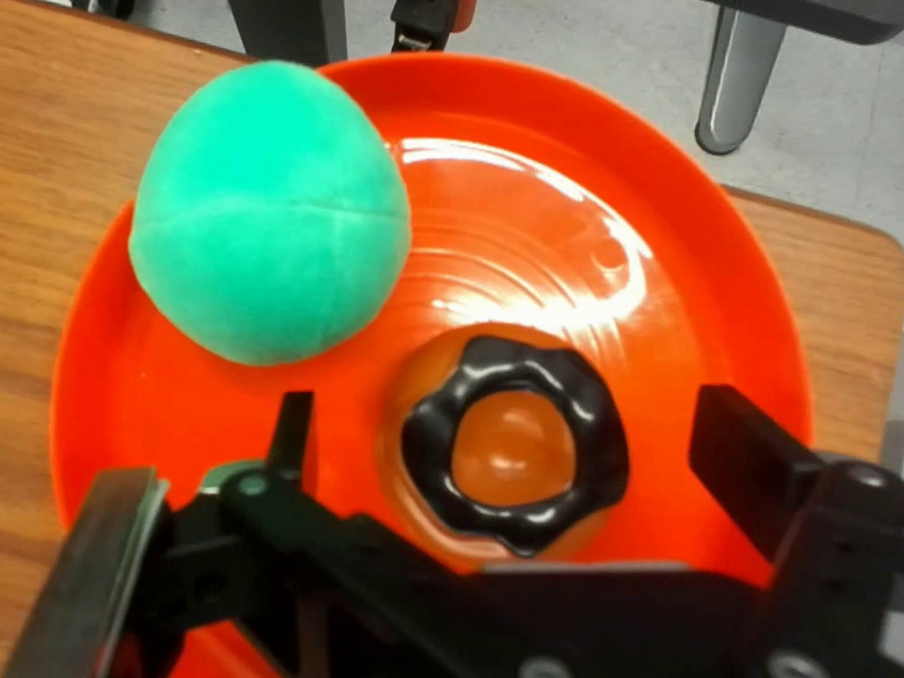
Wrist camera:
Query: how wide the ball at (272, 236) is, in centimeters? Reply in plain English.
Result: The width across the ball at (272, 236) works out to 6.4 centimeters.
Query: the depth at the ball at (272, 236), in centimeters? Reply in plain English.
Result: The ball at (272, 236) appears at a camera distance of 14.2 centimeters.
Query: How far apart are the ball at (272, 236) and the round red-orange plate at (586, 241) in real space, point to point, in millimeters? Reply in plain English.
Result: Measured point to point, the ball at (272, 236) and the round red-orange plate at (586, 241) are 99 millimeters apart.
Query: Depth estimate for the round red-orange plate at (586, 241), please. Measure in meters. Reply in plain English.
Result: In camera coordinates, the round red-orange plate at (586, 241) has a depth of 0.199 meters.
